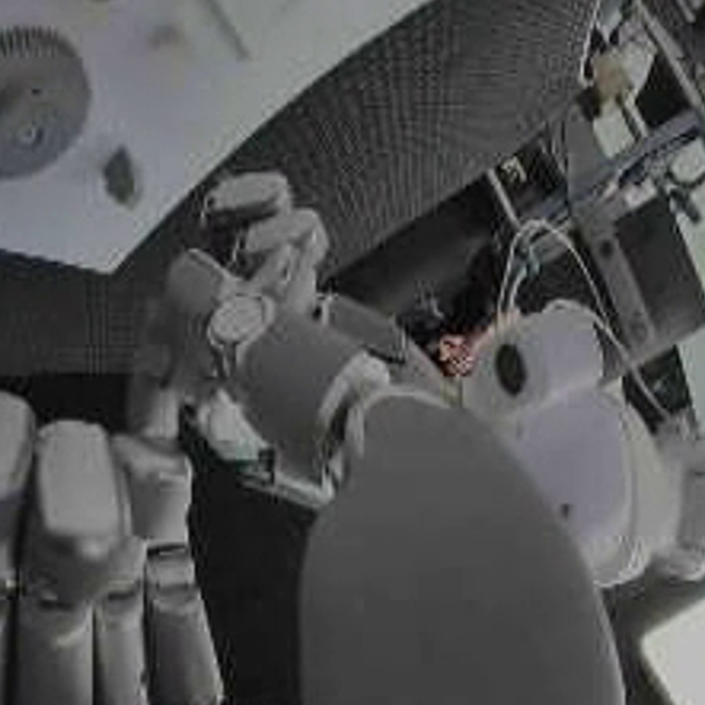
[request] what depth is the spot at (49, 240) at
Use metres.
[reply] 0.222
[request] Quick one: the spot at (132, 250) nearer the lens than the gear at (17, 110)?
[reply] No
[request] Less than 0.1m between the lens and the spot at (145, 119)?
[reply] No
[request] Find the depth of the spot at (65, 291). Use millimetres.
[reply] 280
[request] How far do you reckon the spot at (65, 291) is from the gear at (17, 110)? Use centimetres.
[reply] 18.4
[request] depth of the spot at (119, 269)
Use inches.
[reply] 12.2
